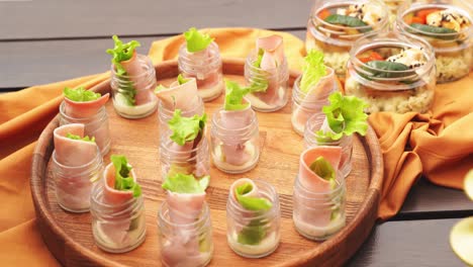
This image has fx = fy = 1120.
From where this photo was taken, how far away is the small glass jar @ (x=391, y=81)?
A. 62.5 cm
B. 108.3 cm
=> B.
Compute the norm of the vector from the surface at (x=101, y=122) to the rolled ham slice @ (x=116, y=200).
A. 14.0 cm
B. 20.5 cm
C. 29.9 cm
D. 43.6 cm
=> A.
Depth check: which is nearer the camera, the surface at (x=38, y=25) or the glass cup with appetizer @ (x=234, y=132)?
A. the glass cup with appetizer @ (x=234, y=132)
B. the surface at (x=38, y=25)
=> A.
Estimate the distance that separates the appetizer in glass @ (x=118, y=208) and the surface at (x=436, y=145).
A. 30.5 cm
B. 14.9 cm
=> A.
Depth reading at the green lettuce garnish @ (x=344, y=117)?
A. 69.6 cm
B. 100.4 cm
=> B.
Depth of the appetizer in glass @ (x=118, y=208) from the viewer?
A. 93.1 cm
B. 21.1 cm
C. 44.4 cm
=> A.
